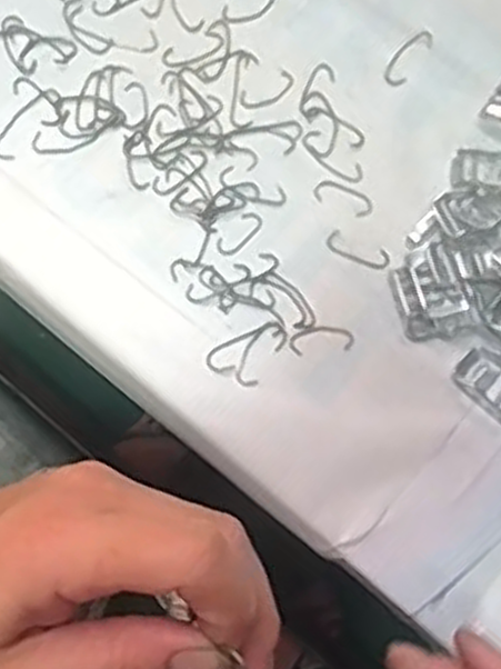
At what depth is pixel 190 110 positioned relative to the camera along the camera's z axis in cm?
48.3

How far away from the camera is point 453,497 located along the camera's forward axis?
0.449 meters

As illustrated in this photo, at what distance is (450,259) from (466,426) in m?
0.084

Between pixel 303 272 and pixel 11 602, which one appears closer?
pixel 11 602

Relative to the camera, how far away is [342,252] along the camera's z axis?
47.5cm

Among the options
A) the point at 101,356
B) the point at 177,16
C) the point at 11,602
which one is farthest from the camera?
the point at 177,16

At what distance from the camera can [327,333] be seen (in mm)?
461

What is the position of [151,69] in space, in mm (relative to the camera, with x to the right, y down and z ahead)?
(-55, -144, 484)

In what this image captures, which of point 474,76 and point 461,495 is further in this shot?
point 474,76

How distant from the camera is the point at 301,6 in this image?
50.7 cm

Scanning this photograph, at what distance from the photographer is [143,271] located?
453 mm

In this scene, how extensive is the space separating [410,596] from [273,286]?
165 millimetres

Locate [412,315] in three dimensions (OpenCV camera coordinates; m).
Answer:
(0.081, -0.010, 0.468)

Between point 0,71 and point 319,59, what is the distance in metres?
0.175

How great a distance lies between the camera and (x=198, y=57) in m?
0.491

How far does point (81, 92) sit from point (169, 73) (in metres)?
0.049

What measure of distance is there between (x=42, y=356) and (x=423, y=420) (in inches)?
34.04

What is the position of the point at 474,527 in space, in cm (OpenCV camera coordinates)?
(10.7, 9.4, 44.7)

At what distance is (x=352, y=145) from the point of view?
1.614 feet

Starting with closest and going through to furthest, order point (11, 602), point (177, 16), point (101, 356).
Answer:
point (11, 602) → point (101, 356) → point (177, 16)

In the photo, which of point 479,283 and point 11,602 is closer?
point 11,602

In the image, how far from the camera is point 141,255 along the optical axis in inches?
17.92

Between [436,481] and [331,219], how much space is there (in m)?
0.144
